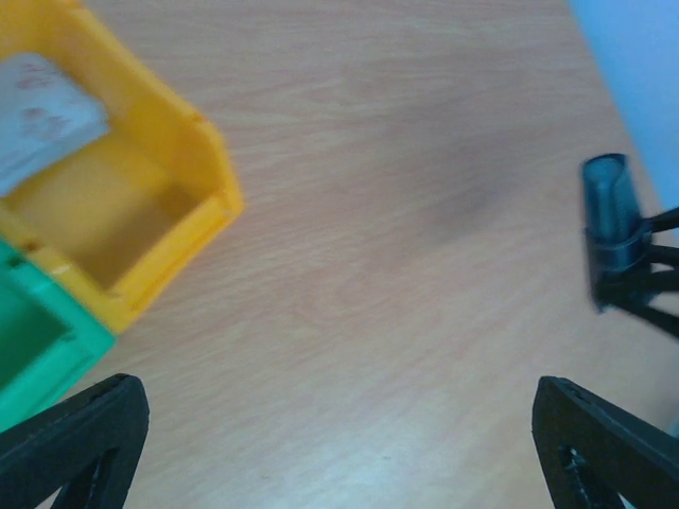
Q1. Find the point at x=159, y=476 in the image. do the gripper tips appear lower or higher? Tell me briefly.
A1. The gripper tips are higher in the image.

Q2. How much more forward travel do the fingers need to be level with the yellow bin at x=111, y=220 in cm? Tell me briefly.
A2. Something like 19.0 cm.

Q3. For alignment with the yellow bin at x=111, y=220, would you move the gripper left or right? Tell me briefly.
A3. Left, as far as I can tell.

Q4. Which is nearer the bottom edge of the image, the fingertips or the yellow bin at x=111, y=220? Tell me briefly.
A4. The fingertips are nearer the bottom of the image than the yellow bin at x=111, y=220.

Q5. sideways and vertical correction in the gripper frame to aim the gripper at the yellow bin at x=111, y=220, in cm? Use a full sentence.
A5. It's 15.7 cm to the left and 3.2 cm down in the gripper's frame.

